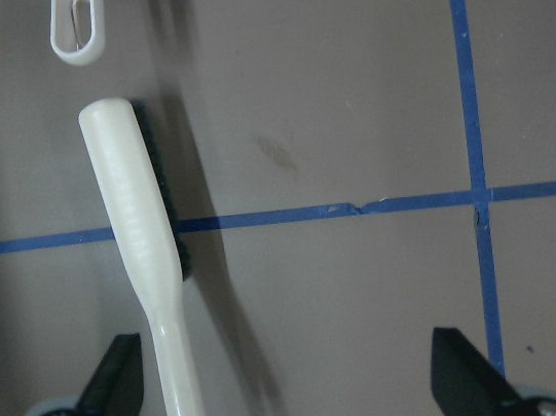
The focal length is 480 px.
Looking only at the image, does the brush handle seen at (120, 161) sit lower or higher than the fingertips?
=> In the image, the brush handle seen at (120, 161) appears higher than the fingertips.
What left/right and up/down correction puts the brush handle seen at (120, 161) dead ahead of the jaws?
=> 9.8 centimeters to the left and 4.5 centimeters up to line up with the brush handle seen at (120, 161).
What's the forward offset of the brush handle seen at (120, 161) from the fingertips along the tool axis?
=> I'd say 16.8 centimeters.
